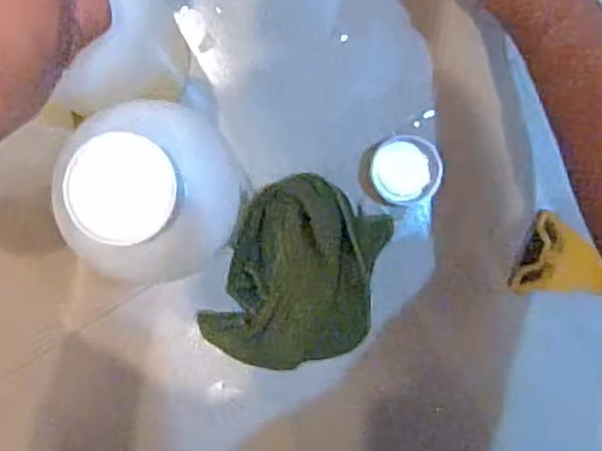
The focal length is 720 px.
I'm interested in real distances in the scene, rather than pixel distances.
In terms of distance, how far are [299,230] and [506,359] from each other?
0.18 m

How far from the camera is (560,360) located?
1.699 feet

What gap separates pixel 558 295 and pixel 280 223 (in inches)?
8.02

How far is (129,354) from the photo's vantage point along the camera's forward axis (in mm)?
524

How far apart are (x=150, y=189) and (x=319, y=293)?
0.755 ft

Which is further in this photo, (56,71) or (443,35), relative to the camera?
(443,35)

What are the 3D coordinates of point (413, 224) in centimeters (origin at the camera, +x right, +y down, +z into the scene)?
(7.9, 0.0, 51.3)

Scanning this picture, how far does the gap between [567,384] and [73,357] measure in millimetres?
356

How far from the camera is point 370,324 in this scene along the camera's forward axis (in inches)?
20.59

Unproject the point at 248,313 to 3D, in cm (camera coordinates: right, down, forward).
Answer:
(-3.7, 6.3, 51.5)

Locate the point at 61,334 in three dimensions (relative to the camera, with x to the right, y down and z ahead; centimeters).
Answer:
(-17.6, 8.0, 52.2)

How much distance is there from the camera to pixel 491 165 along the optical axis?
1.752 feet

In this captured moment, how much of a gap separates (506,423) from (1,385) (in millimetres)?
371

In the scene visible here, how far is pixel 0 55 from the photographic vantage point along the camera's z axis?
260mm

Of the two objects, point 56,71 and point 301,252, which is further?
point 301,252

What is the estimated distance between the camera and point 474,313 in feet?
1.78

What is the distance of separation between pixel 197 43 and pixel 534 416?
0.36m

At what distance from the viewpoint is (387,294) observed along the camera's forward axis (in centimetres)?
52.1

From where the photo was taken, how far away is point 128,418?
0.53m

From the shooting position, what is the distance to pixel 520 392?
0.53 meters

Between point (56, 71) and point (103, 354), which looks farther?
point (103, 354)
